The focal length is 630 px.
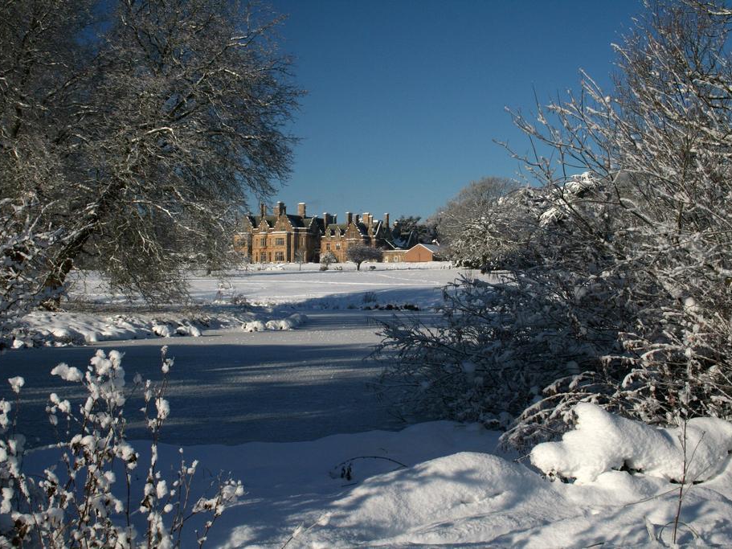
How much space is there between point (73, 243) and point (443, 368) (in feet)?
29.6

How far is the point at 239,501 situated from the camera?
3.35 m

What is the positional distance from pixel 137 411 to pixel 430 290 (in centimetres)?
2232

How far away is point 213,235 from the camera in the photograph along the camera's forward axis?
13.2 m

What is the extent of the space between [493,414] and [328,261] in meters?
56.1

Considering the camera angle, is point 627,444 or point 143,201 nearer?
point 627,444

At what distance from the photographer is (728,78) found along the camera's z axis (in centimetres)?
470

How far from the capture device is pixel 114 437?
2.33 metres

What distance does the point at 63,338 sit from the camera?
35.5ft

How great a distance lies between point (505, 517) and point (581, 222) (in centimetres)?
284

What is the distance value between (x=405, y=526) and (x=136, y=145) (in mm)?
9921

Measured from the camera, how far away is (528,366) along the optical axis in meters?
5.20

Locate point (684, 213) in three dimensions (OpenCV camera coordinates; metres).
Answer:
(2.29, -0.44, 4.50)

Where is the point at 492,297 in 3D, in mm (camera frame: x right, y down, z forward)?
(1135, 203, 5654)

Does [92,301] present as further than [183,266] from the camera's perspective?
Yes

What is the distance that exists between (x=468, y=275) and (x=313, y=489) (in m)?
3.14

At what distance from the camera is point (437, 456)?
4.44 meters

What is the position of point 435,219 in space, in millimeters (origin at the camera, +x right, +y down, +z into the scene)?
(7844, -6213, 70571)

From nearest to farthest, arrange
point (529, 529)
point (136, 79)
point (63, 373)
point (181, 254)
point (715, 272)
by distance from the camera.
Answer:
point (63, 373)
point (529, 529)
point (715, 272)
point (136, 79)
point (181, 254)

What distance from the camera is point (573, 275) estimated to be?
4.94m

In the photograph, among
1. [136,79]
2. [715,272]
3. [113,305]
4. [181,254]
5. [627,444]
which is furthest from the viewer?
[113,305]

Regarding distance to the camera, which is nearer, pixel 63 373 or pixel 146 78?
pixel 63 373

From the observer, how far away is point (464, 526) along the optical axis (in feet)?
9.50
